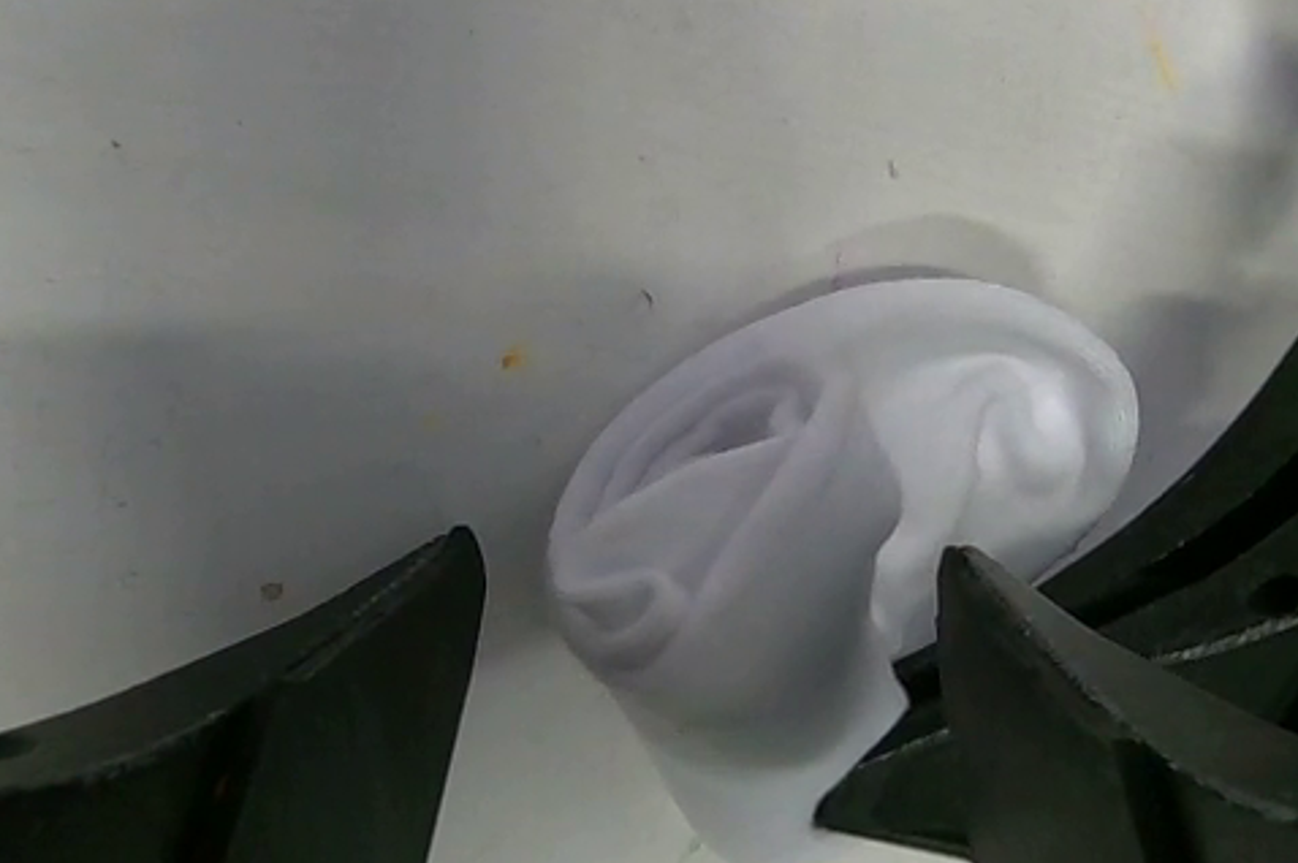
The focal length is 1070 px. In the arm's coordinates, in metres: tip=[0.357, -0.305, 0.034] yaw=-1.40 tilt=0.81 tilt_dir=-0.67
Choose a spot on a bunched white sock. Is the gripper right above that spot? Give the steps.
Bunched white sock: at (805, 565)
Going straight down, the gripper lands at: (661, 536)
Gap right in the image ≈ 0.018 m
Gap up in the image ≈ -0.006 m
Image right, in the arm's axes = (cos(yaw), sin(yaw)) = (cos(-1.40), sin(-1.40)) = (0.170, -0.985)
Image up, in the arm's axes = (-sin(yaw), cos(yaw)) = (0.985, 0.170)
Move = gap right · image right + gap up · image up = 0.018 · (0.170, -0.985) + (-0.006) · (0.985, 0.170) = (-0.003, -0.019) m
New position = tip + move = (0.357, -0.305) + (-0.003, -0.019) = (0.354, -0.324) m
Length of the move = √((-0.003)² + (-0.019)²) = 0.019 m
Lined up (within 0.02 m)? 0.019 < 0.02, so yes
